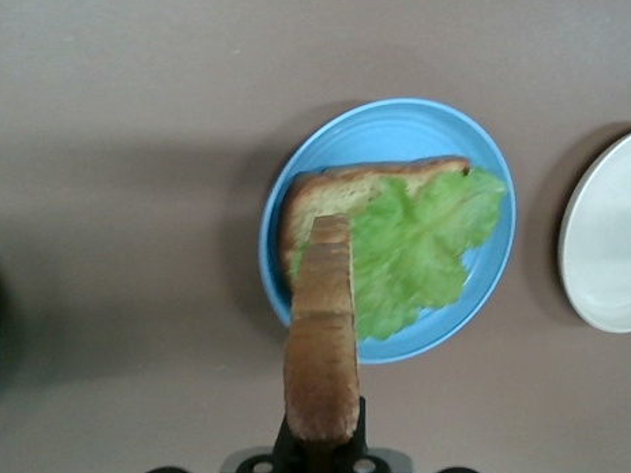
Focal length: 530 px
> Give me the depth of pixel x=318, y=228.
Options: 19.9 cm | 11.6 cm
19.9 cm
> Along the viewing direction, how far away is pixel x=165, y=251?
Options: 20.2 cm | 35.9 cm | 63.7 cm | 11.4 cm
35.9 cm
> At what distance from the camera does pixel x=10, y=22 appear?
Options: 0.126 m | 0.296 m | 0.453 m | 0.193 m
0.296 m
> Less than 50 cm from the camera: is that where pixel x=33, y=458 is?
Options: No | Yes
Yes
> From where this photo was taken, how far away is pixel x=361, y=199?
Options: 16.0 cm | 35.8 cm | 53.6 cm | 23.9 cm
35.8 cm
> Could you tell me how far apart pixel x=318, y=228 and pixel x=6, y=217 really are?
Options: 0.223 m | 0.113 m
0.223 m
